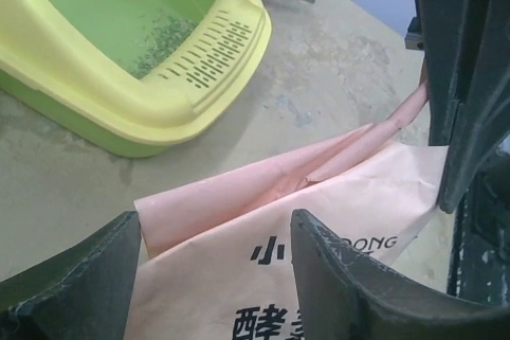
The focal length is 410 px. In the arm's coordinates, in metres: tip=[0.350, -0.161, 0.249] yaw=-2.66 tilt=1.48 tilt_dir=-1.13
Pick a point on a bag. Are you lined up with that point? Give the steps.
Bag: pixel (215, 326)
Spot straight below the gripper: (212, 223)
Error right in the picture ≈ 0.014 m
Error up in the picture ≈ -0.027 m
Picture right, in the arm's axes = (cos(yaw), sin(yaw)) = (cos(-2.66), sin(-2.66)) = (-0.886, -0.463)
Picture up, in the arm's axes = (-sin(yaw), cos(yaw)) = (0.463, -0.886)
Move = error right × picture right + error up × picture up = 0.014 × (-0.886, -0.463) + (-0.027) × (0.463, -0.886) = (-0.025, 0.017) m
Goal = tip + move = (0.350, -0.161) + (-0.025, 0.017) = (0.325, -0.144) m
Distance to move = √((-0.025)² + 0.017²) = 0.030 m
Lined up (within 0.02 m)? 0.030 ≥ 0.02, so no
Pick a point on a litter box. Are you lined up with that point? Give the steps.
Litter box: pixel (92, 3)
Spot straight below the gripper: (212, 223)
Error right in the picture ≈ -0.097 m
Error up in the picture ≈ 0.373 m
Picture right, in the arm's axes = (cos(yaw), sin(yaw)) = (cos(-2.66), sin(-2.66)) = (-0.886, -0.463)
Picture up, in the arm's axes = (-sin(yaw), cos(yaw)) = (0.463, -0.886)
Move = error right × picture right + error up × picture up = -0.097 × (-0.886, -0.463) + 0.373 × (0.463, -0.886) = (0.259, -0.286) m
Goal = tip + move = (0.350, -0.161) + (0.259, -0.286) = (0.609, -0.447) m
Distance to move = √(0.259² + (-0.286)²) = 0.386 m
Lined up (within 0.02 m)? 0.386 ≥ 0.02, so no
